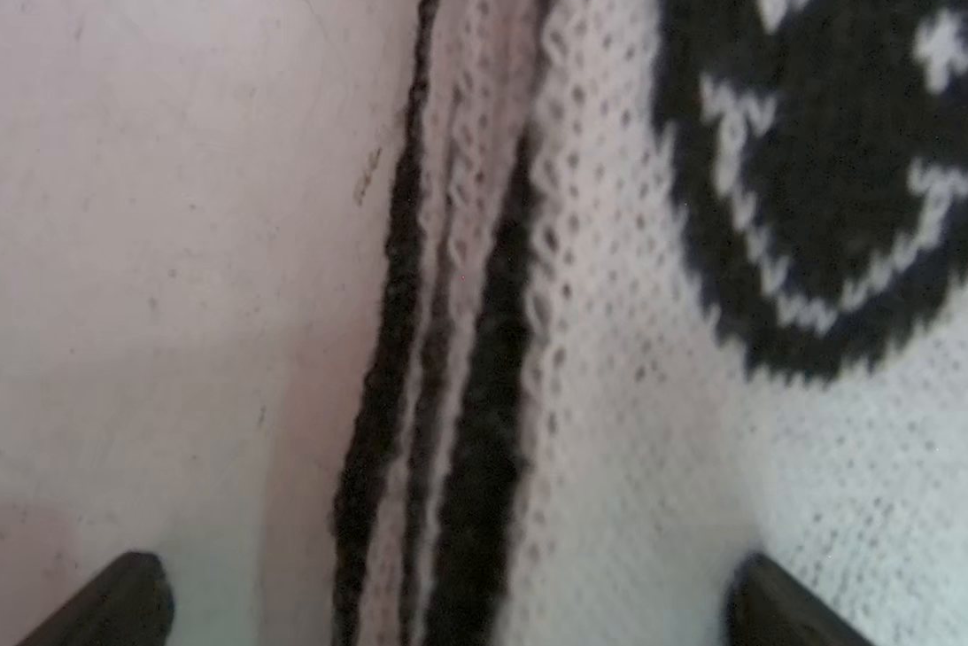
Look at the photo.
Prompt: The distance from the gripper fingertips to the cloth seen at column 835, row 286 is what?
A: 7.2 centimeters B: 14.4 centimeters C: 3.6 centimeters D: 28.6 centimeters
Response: A

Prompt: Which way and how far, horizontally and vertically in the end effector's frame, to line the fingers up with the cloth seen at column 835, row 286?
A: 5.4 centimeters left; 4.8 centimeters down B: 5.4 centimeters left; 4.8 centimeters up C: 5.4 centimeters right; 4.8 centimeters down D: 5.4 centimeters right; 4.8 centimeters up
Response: D

